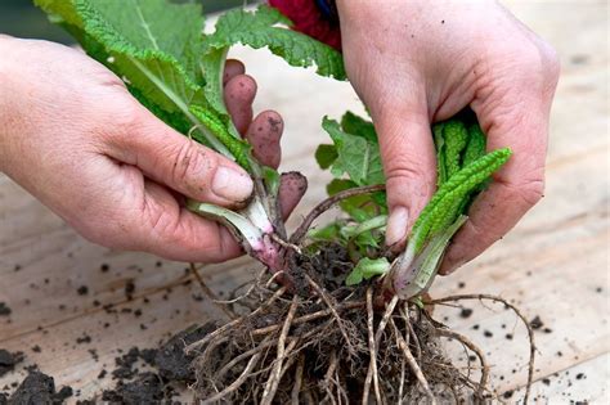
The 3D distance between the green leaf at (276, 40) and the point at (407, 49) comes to 5.7cm.
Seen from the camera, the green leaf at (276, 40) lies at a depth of 60.7cm.
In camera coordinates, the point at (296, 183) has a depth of 61.8cm.
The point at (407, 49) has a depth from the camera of 59.4cm.
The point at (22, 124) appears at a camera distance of 57.1cm.
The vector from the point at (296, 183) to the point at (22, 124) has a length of 12.3cm.
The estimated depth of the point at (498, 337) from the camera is 63.6cm.
